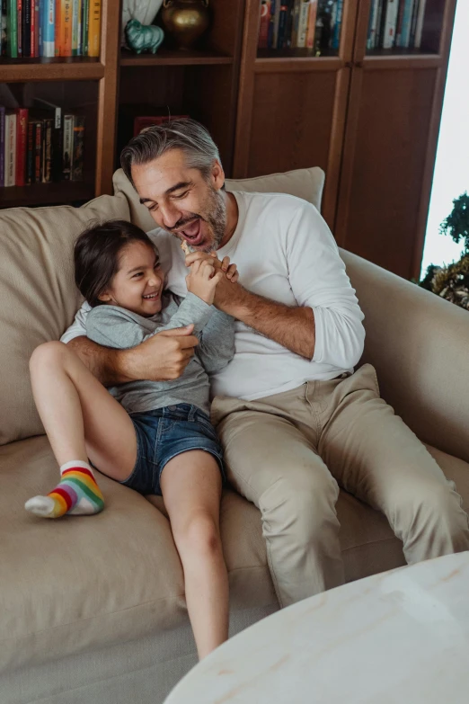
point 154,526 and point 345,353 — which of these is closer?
point 154,526

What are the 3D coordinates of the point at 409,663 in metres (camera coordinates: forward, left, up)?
(1.10, -0.22, -0.39)

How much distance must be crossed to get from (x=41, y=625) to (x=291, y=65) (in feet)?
6.64

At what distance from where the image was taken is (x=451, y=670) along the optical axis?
3.60 ft

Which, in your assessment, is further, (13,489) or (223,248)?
(223,248)

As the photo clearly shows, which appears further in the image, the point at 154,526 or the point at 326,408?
the point at 326,408

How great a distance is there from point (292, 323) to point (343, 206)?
135 centimetres

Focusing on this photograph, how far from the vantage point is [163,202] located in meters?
1.92

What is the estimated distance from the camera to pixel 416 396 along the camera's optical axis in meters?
2.04

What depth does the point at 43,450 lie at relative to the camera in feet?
6.14

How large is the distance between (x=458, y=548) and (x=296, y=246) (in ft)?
2.46

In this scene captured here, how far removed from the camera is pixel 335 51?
2.95 m

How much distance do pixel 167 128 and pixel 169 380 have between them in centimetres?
57

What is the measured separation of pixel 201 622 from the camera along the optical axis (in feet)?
4.79

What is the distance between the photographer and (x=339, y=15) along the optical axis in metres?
2.92

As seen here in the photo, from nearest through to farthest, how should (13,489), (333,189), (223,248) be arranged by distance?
(13,489) → (223,248) → (333,189)

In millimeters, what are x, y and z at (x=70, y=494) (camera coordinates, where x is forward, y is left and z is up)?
(1581, 299, -260)

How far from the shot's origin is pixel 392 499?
1.67 m

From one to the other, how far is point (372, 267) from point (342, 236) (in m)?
0.94

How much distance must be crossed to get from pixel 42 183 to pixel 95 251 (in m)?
0.84

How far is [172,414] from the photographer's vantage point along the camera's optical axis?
182 cm

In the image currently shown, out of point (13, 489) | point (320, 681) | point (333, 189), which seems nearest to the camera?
point (320, 681)

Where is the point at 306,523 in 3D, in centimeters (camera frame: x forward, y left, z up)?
(158, -13, -31)
